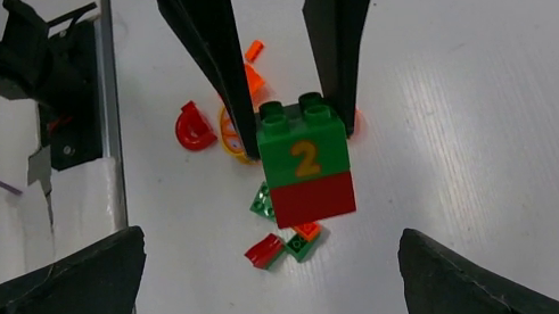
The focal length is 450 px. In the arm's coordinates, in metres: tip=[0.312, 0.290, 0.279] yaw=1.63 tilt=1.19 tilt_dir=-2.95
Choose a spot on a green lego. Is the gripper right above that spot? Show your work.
Green lego: pixel (301, 137)
Where the gripper would land: (378, 286)
Offset right in the image ≈ 0.010 m, after correcting for the viewing angle (in raw pixels, the point is left of the landing spot)
Offset up in the image ≈ 0.035 m
Image right, in the arm's axes = (cos(yaw), sin(yaw)) = (cos(1.63), sin(1.63)) = (-0.059, 0.998)
Image up, in the arm's axes = (-sin(yaw), cos(yaw)) = (-0.998, -0.059)
Move = offset right · image right + offset up · image up = 0.010 · (-0.059, 0.998) + 0.035 · (-0.998, -0.059) = (-0.036, 0.008) m
Goal = tip + move = (0.312, 0.290) + (-0.036, 0.008) = (0.276, 0.298) m
Length of the move = √((-0.036)² + 0.008²) = 0.037 m
Lined up (within 0.02 m)? 0.037 ≥ 0.02, so no
